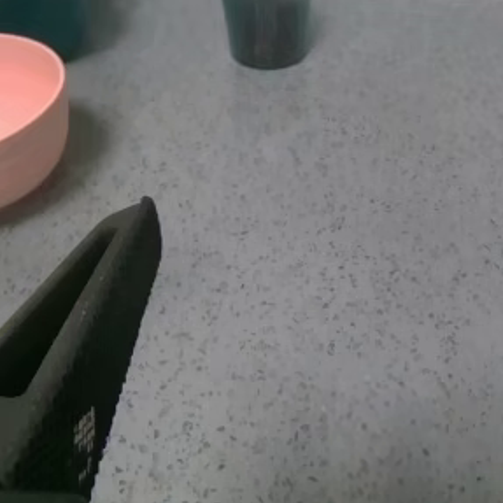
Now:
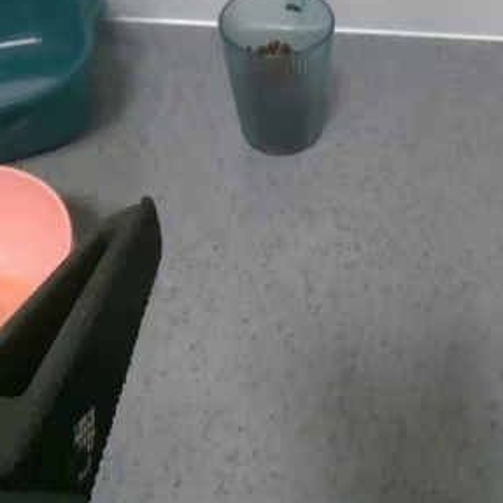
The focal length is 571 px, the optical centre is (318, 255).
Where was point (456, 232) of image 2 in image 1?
[438, 120]
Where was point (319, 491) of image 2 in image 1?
[310, 312]
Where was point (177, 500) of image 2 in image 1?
[161, 321]
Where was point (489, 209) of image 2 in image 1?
[469, 105]
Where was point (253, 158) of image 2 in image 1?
[241, 73]
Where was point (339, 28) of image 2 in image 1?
out of view
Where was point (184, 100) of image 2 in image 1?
[176, 34]
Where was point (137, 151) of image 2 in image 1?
[130, 68]
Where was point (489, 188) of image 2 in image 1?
[468, 91]
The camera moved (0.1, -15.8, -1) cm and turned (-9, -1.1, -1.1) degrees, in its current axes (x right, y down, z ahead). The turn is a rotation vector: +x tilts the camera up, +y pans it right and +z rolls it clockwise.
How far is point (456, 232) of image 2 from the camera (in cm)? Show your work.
In image 1: (438, 120)
Lens distortion: small
With the camera's turn undone = (438, 120) rotated by (9, 1.1, 1.1) degrees = (460, 23)
Parallax in y = 23 - 232 = -209 px
Pixels from centre = 23 - 255 = -232 px
Depth = (focal length × move down - pixels from centre × move ahead) / parallax = (571 × (-15.8) - (-232) × (-1)) / (-209) = (-9021.8 - 232) / (-209) = -9253.8 / (-209) = 44.3 cm
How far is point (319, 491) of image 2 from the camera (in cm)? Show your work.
In image 1: (310, 312)
Lens distortion: small
With the camera's turn undone = (310, 312) rotated by (9, 1.1, 1.1) degrees = (321, 222)
Parallax in y = 222 - 491 = -269 px
Pixels from centre = 222 - 255 = -33 px
Depth = (focal length × move down - pixels from centre × move ahead) / parallax = (571 × (-15.8) - (-33) × (-1)) / (-269) = (-9021.8 - 33) / (-269) = -9054.8 / (-269) = 33.7 cm
